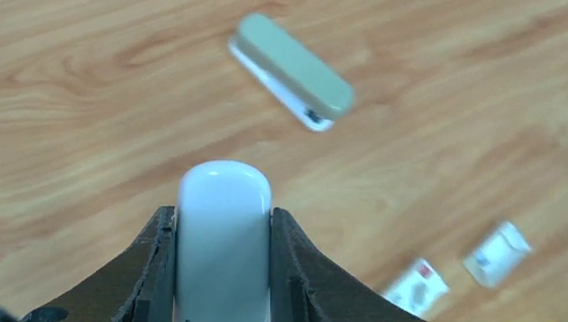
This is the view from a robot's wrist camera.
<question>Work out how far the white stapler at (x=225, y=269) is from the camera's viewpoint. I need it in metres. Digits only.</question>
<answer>0.133</answer>
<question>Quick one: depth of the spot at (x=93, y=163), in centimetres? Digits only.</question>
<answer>35.2</answer>
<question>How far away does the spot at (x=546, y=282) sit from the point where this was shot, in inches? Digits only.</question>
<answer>18.2</answer>
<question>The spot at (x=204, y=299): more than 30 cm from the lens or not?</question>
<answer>no</answer>
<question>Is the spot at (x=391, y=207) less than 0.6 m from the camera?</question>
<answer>yes</answer>
